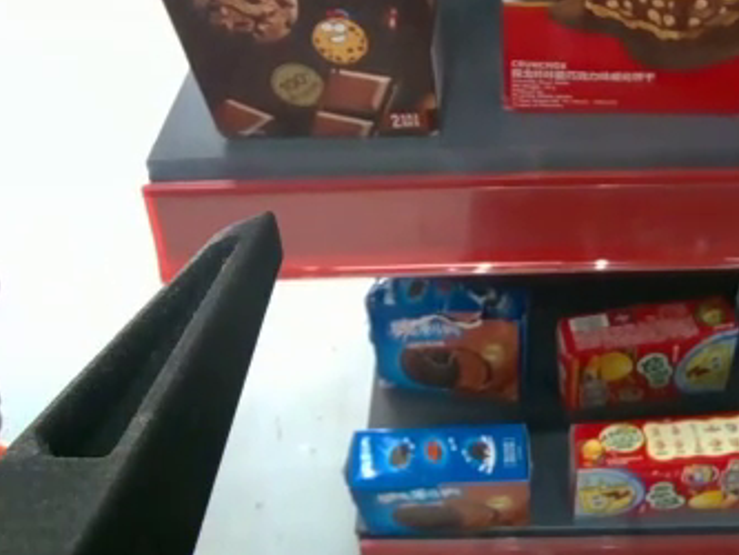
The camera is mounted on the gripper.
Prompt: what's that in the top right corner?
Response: it's a red snack box with a chocolatey, nutty treat pictured on it.

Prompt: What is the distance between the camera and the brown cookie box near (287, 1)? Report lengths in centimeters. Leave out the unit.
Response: 24.7

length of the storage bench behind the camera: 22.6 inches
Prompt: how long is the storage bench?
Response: 22.6 inches

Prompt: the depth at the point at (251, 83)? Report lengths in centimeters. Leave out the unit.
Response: 27.5

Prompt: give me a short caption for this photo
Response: gripper beside shelves of boxed snacks

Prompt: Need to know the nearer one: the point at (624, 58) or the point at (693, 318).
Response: point at (624, 58)

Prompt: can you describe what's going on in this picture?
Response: a black gripper finger reaches in from the lower left, next to a store-style shelf with red edging. boxes of snacks sit on two levels, with a dark brown one and a red one up top and blue and red ones below. the area to the left of the shelf is bright and mostly white.

